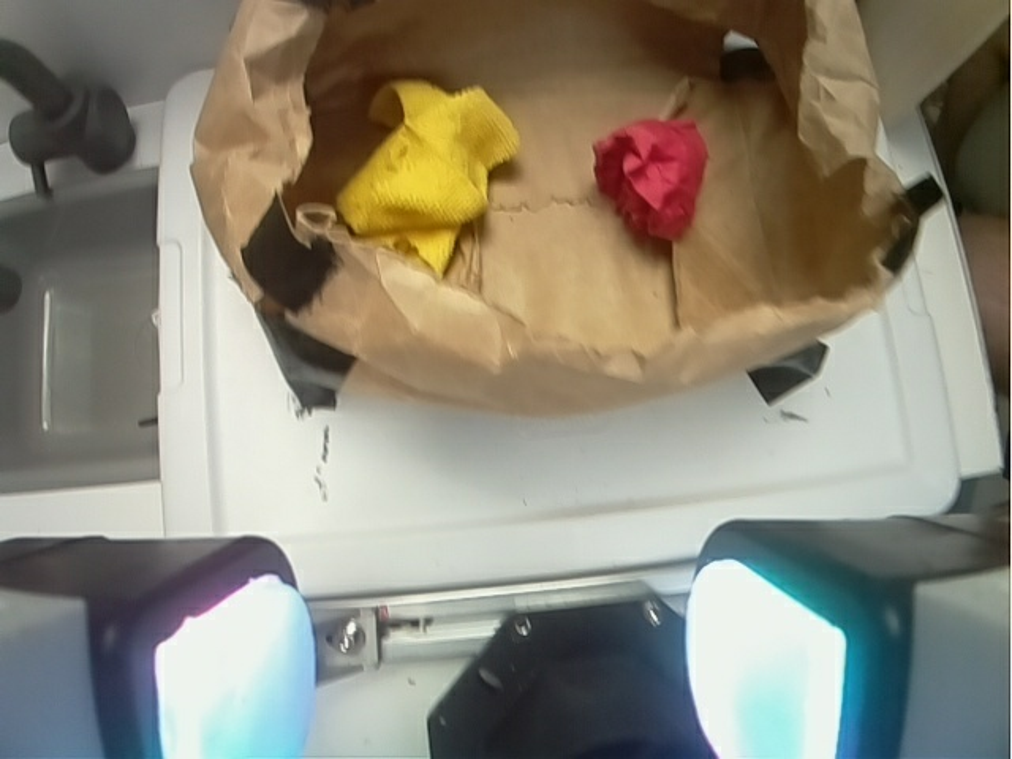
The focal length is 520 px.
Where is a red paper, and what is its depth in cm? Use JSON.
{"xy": [650, 174], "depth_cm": 23.5}
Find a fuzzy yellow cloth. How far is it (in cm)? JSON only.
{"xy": [426, 158], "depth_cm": 24.1}
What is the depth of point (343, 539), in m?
0.259
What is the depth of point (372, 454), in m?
0.265
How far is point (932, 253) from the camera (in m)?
0.276
